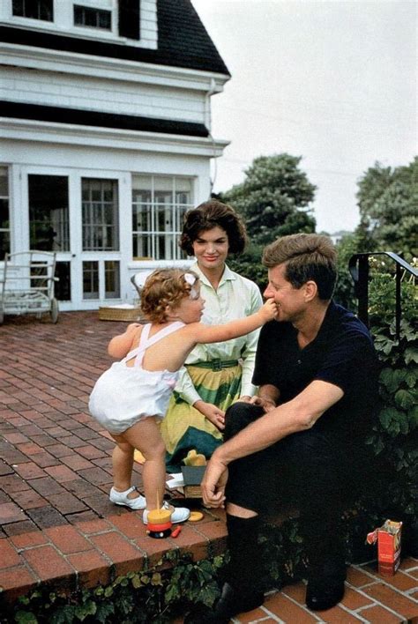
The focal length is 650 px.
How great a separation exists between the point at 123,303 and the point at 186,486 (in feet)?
28.6

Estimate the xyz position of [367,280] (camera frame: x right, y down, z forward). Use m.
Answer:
(0.77, -0.15, 3.17)

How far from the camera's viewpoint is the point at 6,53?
10102 mm

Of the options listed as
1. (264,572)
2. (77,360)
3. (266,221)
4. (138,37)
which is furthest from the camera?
(266,221)

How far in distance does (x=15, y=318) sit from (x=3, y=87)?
3.71m

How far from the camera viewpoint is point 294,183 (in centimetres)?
3231

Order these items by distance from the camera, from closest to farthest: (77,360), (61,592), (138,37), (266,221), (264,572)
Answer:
(61,592), (264,572), (77,360), (138,37), (266,221)

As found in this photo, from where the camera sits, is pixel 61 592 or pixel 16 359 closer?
pixel 61 592

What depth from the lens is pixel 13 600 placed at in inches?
84.9

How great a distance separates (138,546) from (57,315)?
7123mm

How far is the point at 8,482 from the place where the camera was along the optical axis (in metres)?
3.21

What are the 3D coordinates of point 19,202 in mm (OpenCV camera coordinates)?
(-2989, -1735, 10266)

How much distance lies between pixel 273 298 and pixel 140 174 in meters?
9.43

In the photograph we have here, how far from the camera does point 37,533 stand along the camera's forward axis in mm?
2598

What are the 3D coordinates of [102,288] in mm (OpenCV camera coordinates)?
(-1844, -405, 11273)

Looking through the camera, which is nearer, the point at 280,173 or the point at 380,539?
the point at 380,539

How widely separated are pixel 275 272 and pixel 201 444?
0.95 metres

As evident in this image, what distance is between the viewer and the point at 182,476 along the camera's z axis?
306 centimetres

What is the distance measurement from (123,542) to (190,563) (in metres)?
0.27

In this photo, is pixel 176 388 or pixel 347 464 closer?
pixel 347 464

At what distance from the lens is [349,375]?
8.19ft

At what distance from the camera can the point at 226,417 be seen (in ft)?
8.68

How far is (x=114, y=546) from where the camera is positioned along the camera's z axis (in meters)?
2.47
